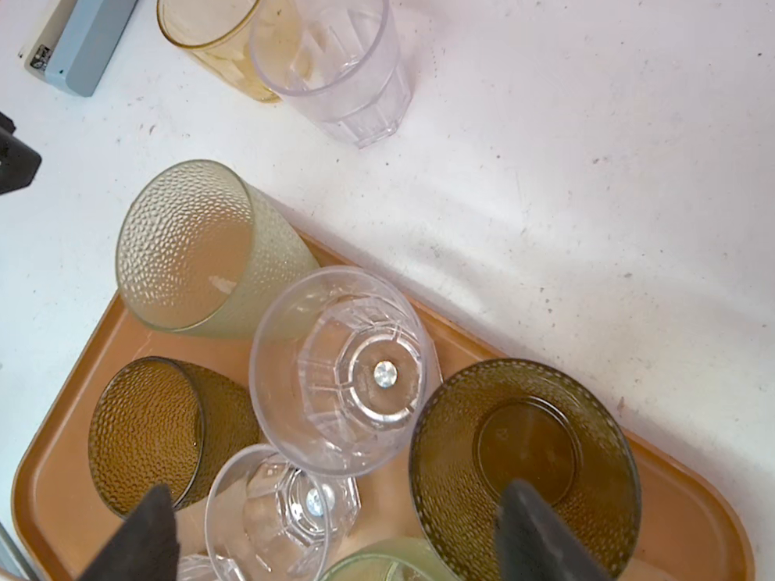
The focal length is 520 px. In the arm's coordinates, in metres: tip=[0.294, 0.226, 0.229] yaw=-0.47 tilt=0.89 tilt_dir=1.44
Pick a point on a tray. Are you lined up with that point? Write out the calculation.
Tray: pixel (694, 542)
Spot straight below the gripper: (438, 465)
Gap right in the picture ≈ 0.095 m
Gap up in the picture ≈ -0.033 m
Picture right, in the arm's axes = (cos(yaw), sin(yaw)) = (cos(-0.47), sin(-0.47)) = (0.892, -0.453)
Picture up, in the arm's axes = (-sin(yaw), cos(yaw)) = (0.453, 0.892)
Move = gap right * picture right + gap up * picture up = 0.095 * (0.892, -0.453) + (-0.033) * (0.453, 0.892) = (0.070, -0.072) m
Goal = tip + move = (0.294, 0.226) + (0.070, -0.072) = (0.364, 0.154) m
Length of the move = sqrt(0.070^2 + (-0.072)^2) = 0.100 m
Lined up (within 0.02 m)? 0.100 >= 0.02, so no
